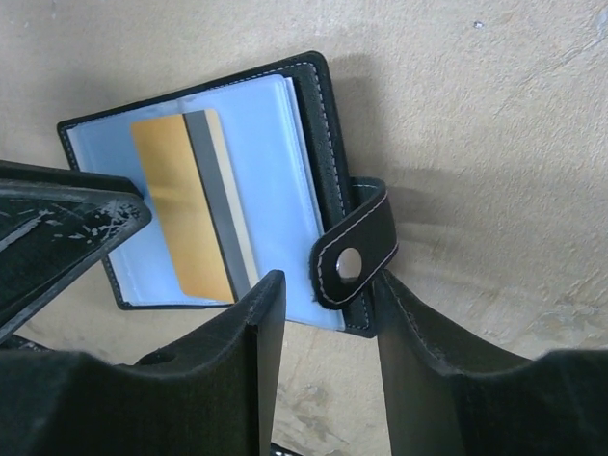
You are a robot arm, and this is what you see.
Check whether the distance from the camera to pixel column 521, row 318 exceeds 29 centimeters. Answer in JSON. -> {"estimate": false}
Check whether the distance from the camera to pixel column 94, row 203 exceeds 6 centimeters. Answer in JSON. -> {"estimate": true}
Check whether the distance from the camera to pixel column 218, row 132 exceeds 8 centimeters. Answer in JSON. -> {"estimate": true}
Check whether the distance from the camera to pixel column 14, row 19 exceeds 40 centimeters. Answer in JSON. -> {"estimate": false}
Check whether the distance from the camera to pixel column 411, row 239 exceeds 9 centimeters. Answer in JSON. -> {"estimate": true}
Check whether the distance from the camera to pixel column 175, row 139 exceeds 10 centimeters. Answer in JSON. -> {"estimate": true}
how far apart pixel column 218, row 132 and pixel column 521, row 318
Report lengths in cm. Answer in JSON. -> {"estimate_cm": 13.5}
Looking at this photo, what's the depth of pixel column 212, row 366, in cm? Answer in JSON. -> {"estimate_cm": 6.7}
